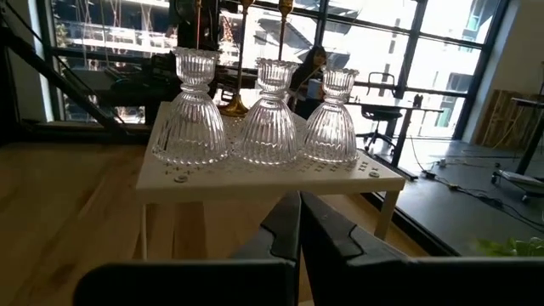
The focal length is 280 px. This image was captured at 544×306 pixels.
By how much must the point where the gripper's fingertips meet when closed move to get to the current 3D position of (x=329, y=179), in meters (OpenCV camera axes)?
(0.035, 0.004, 0.129)

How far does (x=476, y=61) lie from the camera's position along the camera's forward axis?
14.735ft

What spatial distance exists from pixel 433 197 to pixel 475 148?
8.738ft

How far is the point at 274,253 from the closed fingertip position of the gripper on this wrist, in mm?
51

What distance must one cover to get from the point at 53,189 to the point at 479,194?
3476mm

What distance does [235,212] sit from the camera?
45.0 cm

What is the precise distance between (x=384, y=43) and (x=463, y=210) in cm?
273.8

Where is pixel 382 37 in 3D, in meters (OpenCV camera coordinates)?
(1.576, -1.738, 4.094)

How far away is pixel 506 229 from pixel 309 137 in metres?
2.767

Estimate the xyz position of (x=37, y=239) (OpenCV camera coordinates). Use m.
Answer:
(-0.295, 0.106, 0.336)

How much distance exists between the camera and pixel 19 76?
60.0 cm

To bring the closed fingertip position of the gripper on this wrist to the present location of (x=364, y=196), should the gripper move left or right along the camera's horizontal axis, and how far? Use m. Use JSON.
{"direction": "right", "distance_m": 0.167}

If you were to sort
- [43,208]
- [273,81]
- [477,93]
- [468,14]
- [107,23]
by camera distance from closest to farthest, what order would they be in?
[273,81], [43,208], [107,23], [468,14], [477,93]

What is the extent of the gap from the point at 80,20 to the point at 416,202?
12.791 feet

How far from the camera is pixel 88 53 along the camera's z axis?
9.926 feet

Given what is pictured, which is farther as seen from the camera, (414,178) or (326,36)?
(326,36)

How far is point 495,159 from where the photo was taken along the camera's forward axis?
4.086 meters

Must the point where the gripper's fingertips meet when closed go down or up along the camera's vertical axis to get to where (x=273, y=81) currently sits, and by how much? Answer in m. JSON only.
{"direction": "up", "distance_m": 0.085}

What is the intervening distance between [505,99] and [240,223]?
576.9 cm

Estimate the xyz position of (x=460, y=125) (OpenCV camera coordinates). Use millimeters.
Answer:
(3241, -502, 4815)

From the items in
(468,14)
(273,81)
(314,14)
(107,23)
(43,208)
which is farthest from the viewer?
(468,14)

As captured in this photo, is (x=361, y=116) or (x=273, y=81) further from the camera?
(x=361, y=116)

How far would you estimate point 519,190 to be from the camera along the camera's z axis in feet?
9.724

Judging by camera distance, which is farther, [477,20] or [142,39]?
[477,20]

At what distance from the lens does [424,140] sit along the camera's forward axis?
445.3 cm

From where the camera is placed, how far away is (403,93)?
4379 millimetres

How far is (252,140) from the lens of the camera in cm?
25.5
